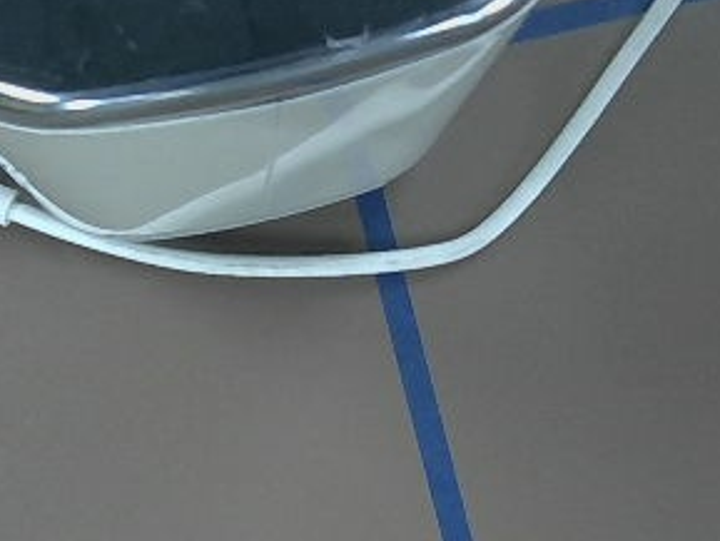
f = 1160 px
Which of point (x=80, y=138) and point (x=337, y=407) is the camera farther from?
point (x=337, y=407)
How far does point (x=130, y=103) lie from the point of view of this shot?
8.6 inches
Point (x=364, y=489) — depth?
15.4 inches
